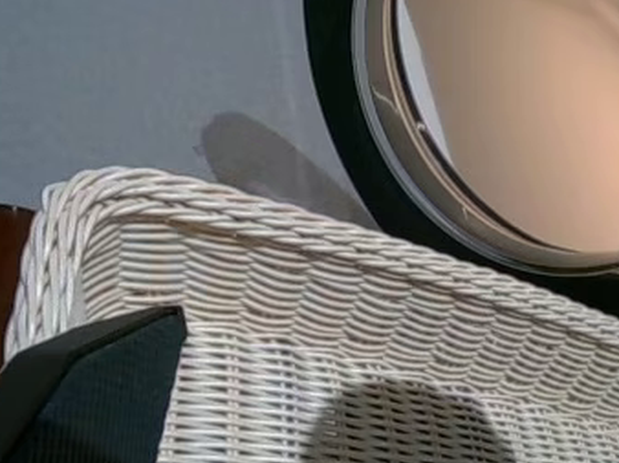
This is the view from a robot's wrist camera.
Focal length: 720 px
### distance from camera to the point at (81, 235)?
About 233 millimeters

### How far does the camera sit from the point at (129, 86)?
About 798 millimeters

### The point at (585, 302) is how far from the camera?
About 447 millimeters

